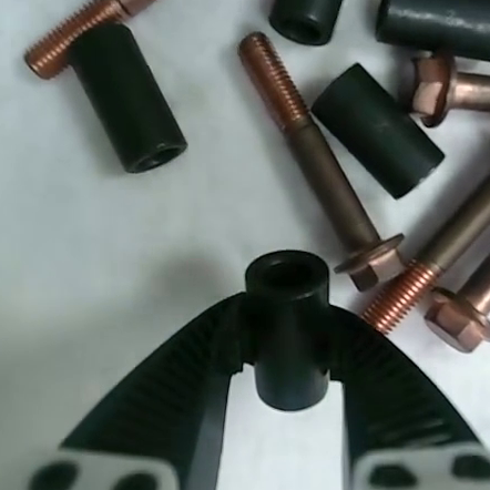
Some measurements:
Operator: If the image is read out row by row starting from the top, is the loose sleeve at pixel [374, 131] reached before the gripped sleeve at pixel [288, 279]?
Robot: yes
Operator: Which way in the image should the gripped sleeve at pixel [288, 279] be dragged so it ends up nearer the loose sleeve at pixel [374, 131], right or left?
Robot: right
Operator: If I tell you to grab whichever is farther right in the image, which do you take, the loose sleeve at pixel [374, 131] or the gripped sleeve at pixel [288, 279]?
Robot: the loose sleeve
